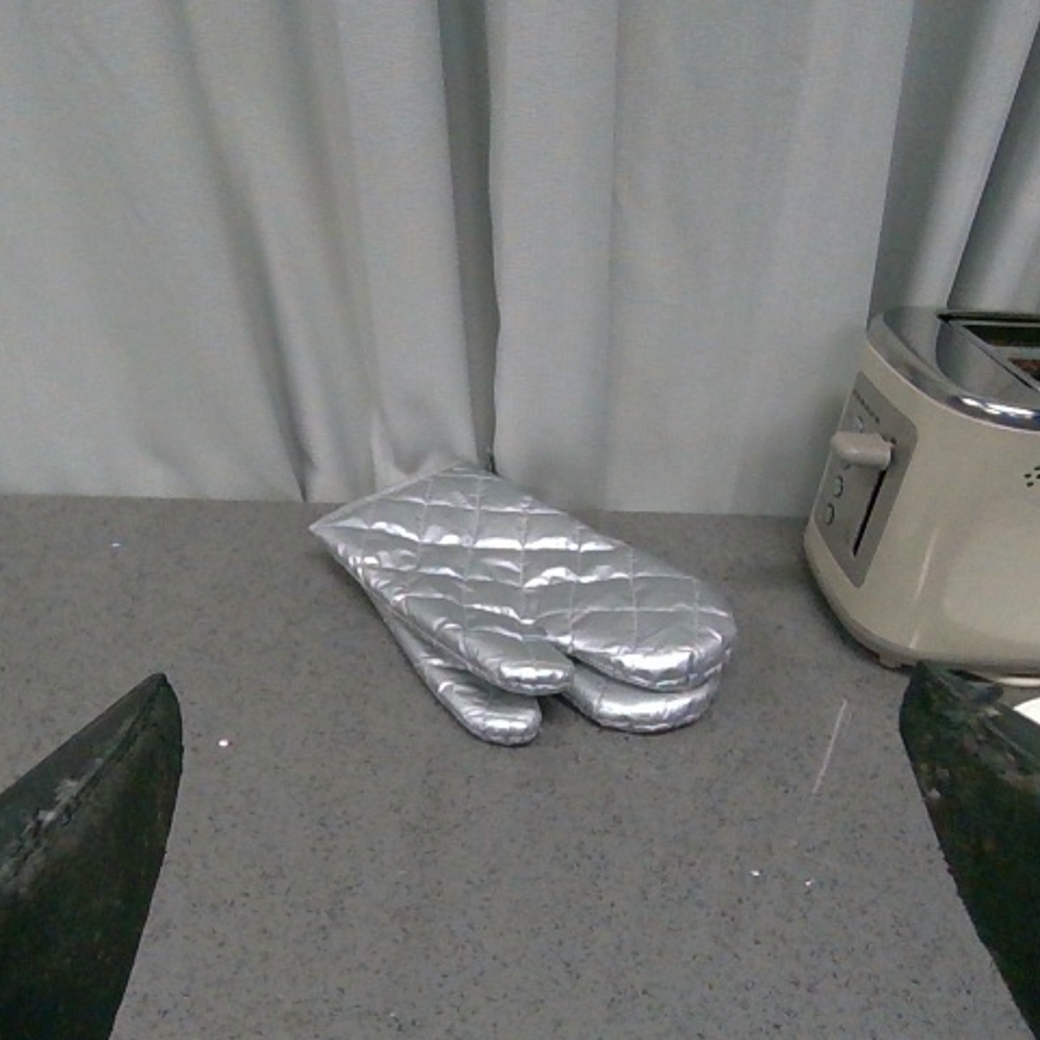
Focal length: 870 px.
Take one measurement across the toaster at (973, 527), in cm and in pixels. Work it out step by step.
True size ≈ 22.6 cm
Edges: (973, 313), (973, 670)
Apparent size = 670 − 313 = 357 px
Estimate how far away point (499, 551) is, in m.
0.59
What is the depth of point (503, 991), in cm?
36.0
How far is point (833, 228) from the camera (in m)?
0.57
